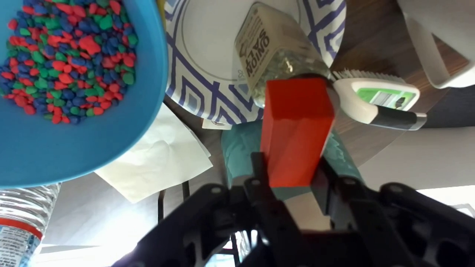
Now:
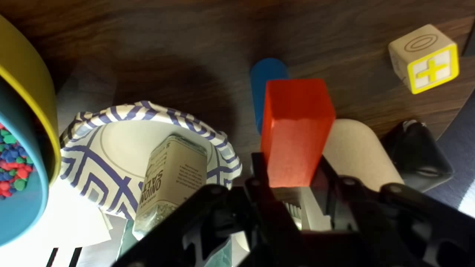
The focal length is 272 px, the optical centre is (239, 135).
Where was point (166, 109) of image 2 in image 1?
out of view
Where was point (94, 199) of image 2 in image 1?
[194, 105]
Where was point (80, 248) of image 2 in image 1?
[186, 182]
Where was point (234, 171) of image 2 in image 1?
[339, 14]
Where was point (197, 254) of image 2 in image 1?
on the gripper
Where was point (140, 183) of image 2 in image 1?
[230, 85]
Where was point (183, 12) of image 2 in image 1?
out of view
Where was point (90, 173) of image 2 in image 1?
[183, 77]
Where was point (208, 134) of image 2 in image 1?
out of view
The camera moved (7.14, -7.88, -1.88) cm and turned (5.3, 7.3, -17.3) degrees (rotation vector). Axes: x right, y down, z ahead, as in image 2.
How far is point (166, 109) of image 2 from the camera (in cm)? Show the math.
Match in image 1: out of view, so can't triangulate
Depth by eye ≈ 18.8 cm
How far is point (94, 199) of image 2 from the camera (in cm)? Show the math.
Match in image 1: (194, 105)
Lens distortion: small
Without the rotation = (194, 105) rotated by (-5.3, -7.3, 17.3) degrees = (166, 112)
Parallax in y = 112 − 199 = -87 px
Pixels from centre = 112 − 135 = -23 px
Depth = (focal length × move down − pixels from centre × move ahead) ÷ parallax = (272 × (-7.88) − (-23) × (-1.88)) ÷ (-87) = (-2143.36 − 43.24) ÷ (-87) = -2186.6 ÷ (-87) = 25.1 cm
